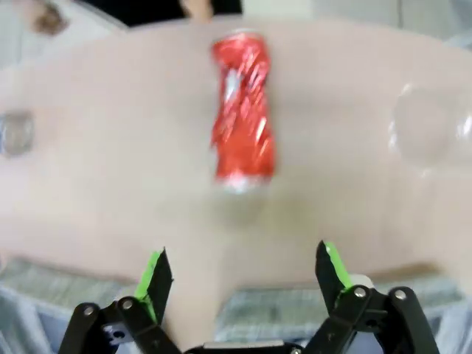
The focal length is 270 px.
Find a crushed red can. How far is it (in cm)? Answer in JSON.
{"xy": [243, 141], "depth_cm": 21.6}
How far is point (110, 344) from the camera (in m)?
0.085
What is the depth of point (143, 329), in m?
0.082
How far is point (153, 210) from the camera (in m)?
0.277
